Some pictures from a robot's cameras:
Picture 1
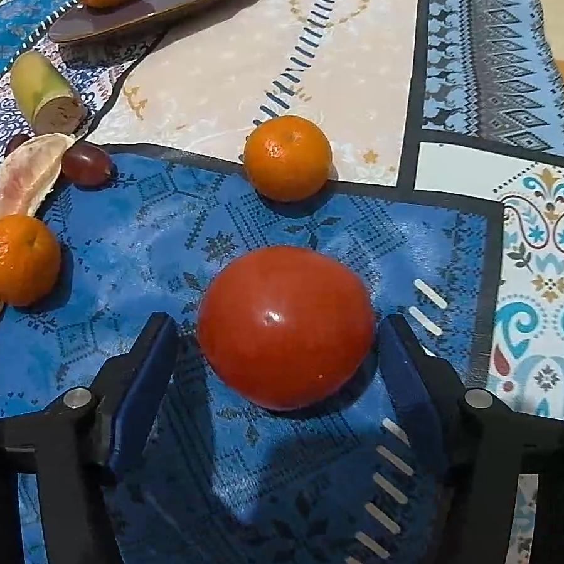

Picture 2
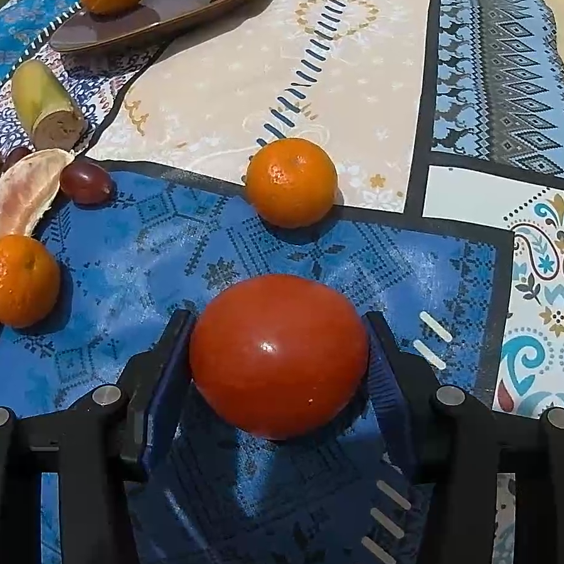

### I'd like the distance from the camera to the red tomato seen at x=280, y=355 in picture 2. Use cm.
Relative to the camera, the red tomato seen at x=280, y=355 in picture 2 sits at a depth of 8.7 cm.

